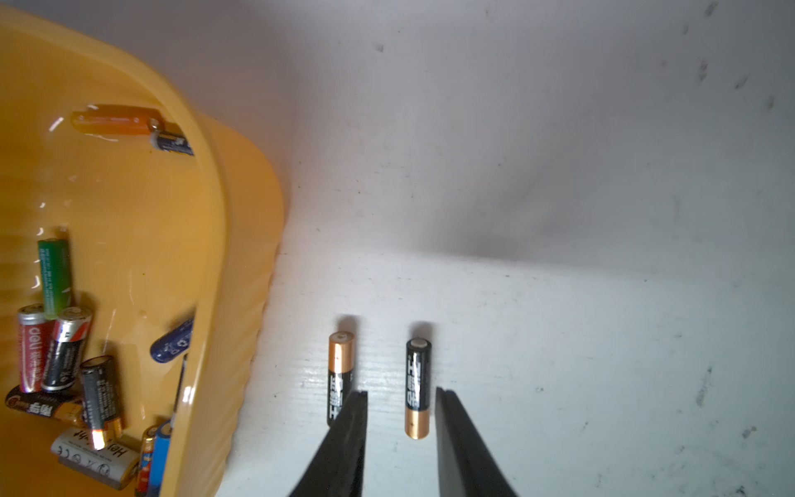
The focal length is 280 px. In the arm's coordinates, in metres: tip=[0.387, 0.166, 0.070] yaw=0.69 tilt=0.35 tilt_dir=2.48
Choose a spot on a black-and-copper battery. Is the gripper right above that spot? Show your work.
Black-and-copper battery: at (417, 346)
Where the gripper would land: (406, 332)
Offset right in the image ≈ 0.007 m
Offset up in the image ≈ -0.003 m
Image right, in the arm's axes = (cos(yaw), sin(yaw)) = (cos(0.69), sin(0.69)) = (0.771, 0.637)
Image up, in the arm's axes = (-sin(yaw), cos(yaw)) = (-0.637, 0.771)
Move = offset right × image right + offset up × image up = 0.007 × (0.771, 0.637) + (-0.003) × (-0.637, 0.771) = (0.007, 0.002) m
Target = tip + move = (0.387, 0.166) + (0.007, 0.002) = (0.394, 0.168) m
Length of the move = √(0.007² + 0.002²) = 0.007 m
Lined up (within 0.02 m)? 0.007 < 0.02, so yes
